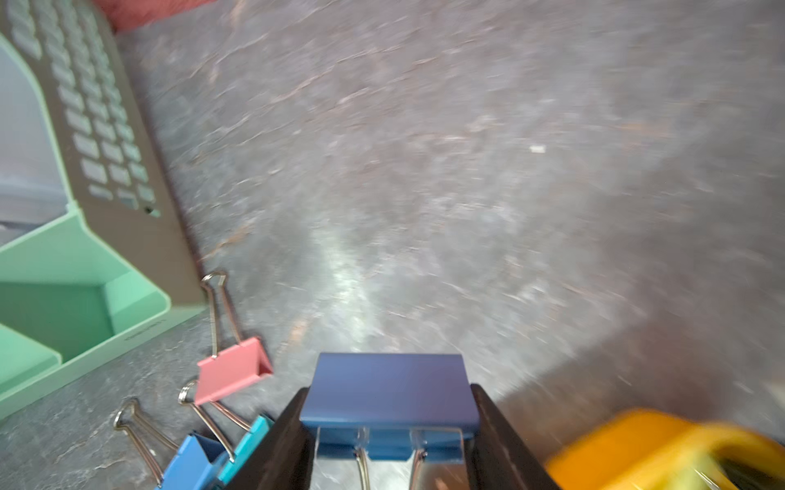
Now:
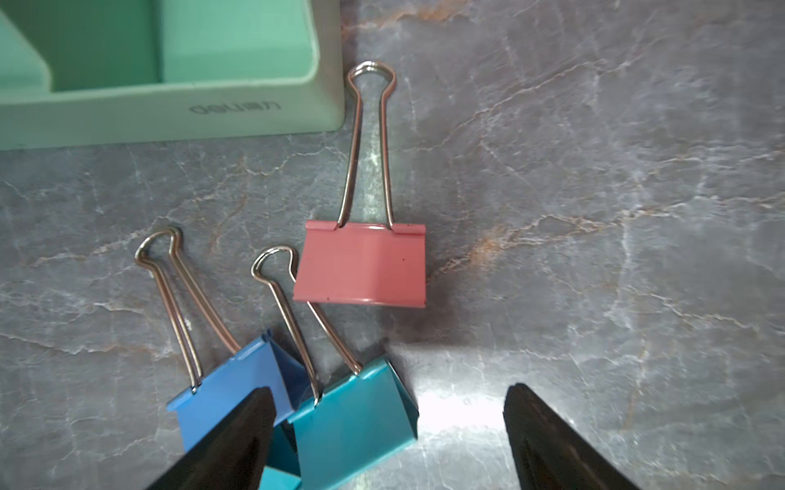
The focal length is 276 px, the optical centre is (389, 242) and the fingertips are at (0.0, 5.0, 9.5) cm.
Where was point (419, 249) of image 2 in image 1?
[254, 349]
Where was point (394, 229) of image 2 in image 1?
[241, 344]
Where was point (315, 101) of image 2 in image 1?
[181, 309]
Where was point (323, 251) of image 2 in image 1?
[211, 372]
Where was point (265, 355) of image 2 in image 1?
[192, 444]
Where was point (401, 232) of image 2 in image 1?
[245, 344]
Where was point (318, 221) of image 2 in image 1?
[205, 359]
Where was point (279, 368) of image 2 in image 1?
[202, 449]
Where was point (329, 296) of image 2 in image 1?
[218, 393]
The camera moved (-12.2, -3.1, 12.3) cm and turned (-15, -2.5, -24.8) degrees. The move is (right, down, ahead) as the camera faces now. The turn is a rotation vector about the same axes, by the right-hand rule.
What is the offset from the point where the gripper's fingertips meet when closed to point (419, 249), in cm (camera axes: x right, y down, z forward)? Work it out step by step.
Same point in image 1: (254, 349)
Lens distortion: small
With the camera's turn undone = (254, 349) rotated by (15, 2.5, 24.8) degrees = (257, 214)
Shift in x = 257 - 419 = -162 px
Pixels from centre = 257 - 389 = -132 px
Depth = (focal length * move right - pixels from centre * move ahead) / shift = (276 * (-12.2) - (-132) * 12.3) / (-162) = (-3367.2 - (-1623.6)) / (-162) = -1743.6 / (-162) = 10.8 cm
Right of the camera = (x - centre x) * depth / focal length = (419 - 389) * 10.8 / 276 = 1.2 cm
Down from the camera = (y - centre y) * depth / focal length = (249 - 242) * 10.8 / 276 = 0.3 cm
Offset = (right, down, depth) - fingertips = (1.2, 0.3, 10.8) - (0.0, 5.0, 9.5) = (1.2, -4.7, 1.3) cm
Is that point where the fingertips would close? no
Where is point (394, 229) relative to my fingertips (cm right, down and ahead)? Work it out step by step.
Same point in image 1: (241, 344)
Lens distortion: small
With the camera's turn undone = (241, 344) rotated by (15, 2.5, 24.8) degrees = (248, 204)
Shift in x = 248 - 394 = -146 px
Pixels from centre = 248 - 389 = -141 px
Depth = (focal length * move right - pixels from centre * move ahead) / shift = (276 * (-12.2) - (-141) * 12.3) / (-146) = (-3367.2 - (-1734.3)) / (-146) = -1632.9 / (-146) = 11.2 cm
Right of the camera = (x - centre x) * depth / focal length = (394 - 389) * 11.2 / 276 = 0.2 cm
Down from the camera = (y - centre y) * depth / focal length = (229 - 242) * 11.2 / 276 = -0.5 cm
Offset = (right, down, depth) - fingertips = (0.2, -0.5, 11.2) - (0.0, 5.0, 9.5) = (0.2, -5.5, 1.7) cm
Is that point where the fingertips would close? no
